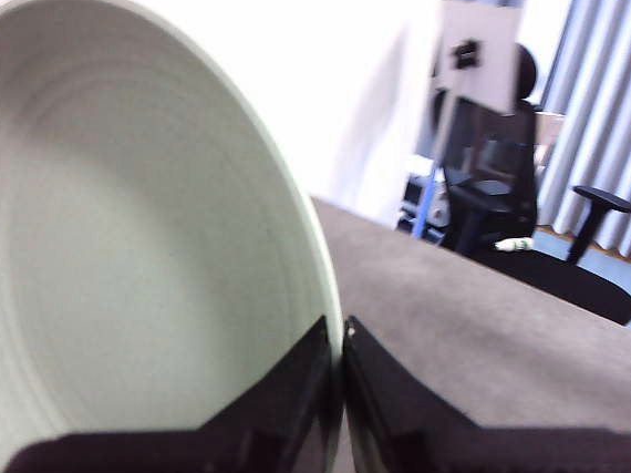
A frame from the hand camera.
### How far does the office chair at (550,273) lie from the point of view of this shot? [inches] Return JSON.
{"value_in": 65.5}

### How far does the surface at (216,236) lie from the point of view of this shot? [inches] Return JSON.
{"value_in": 6.4}

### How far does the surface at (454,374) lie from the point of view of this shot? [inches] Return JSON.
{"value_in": 24.4}

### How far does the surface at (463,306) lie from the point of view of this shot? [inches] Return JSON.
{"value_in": 30.3}

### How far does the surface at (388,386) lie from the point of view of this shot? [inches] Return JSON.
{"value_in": 3.6}

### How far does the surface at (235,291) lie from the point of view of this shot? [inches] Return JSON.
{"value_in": 6.4}

